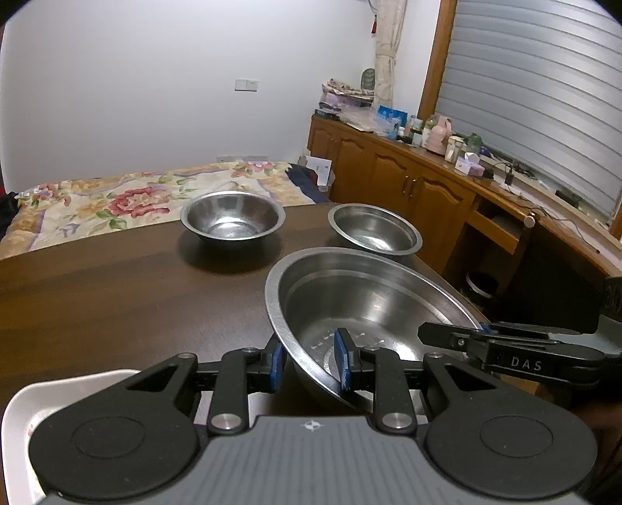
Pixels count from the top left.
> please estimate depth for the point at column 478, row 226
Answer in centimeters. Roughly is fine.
About 116 centimeters.
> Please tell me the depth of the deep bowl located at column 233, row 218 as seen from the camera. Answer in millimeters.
Looks like 396 millimeters.
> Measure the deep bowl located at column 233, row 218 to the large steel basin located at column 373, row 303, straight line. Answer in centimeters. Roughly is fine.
The distance is about 25 centimeters.
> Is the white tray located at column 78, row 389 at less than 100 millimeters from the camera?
no
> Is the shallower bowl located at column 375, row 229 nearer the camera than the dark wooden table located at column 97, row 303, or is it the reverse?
Should be the dark wooden table.
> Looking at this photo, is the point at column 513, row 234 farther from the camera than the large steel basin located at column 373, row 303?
yes
